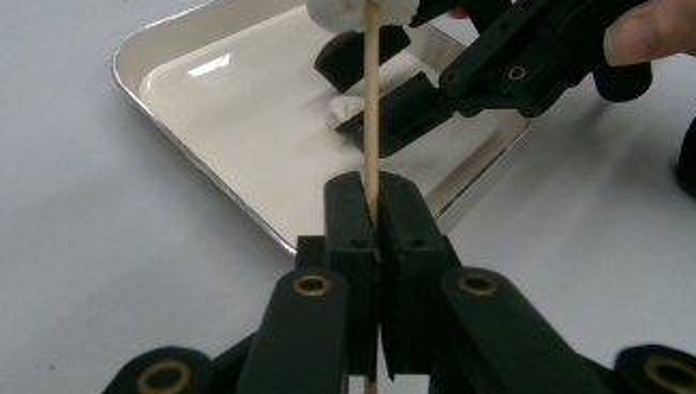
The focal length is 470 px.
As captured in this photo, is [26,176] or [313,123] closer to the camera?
[26,176]

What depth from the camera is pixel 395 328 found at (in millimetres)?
79

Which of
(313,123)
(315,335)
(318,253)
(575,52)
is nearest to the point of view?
(315,335)

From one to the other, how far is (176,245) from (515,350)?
133mm

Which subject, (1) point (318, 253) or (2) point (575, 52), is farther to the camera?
(2) point (575, 52)

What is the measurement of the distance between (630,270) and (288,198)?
5.68 inches

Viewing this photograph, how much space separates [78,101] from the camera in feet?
0.628

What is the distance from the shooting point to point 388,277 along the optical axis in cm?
8.3

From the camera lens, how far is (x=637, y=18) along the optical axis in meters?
0.143

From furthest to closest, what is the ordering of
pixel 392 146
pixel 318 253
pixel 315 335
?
1. pixel 392 146
2. pixel 318 253
3. pixel 315 335

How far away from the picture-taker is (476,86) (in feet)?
0.527

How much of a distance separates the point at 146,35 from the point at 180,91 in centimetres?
2.8

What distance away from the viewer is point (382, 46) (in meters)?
0.207

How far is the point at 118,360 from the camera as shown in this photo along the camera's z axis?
0.448ft

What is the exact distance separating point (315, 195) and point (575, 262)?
0.109 m

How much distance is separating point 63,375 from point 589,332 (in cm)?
17.8

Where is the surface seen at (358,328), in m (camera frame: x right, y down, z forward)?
(0.002, 0.022, 0.080)

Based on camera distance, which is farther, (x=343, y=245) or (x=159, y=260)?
(x=159, y=260)

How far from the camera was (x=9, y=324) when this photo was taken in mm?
135

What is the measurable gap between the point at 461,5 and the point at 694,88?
191mm

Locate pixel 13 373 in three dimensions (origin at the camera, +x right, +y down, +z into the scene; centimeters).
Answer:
(-9.6, 5.1, 12.8)

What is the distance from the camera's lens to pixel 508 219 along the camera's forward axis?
0.665 feet

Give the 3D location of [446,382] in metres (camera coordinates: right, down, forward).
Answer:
(0.015, 0.028, 0.073)
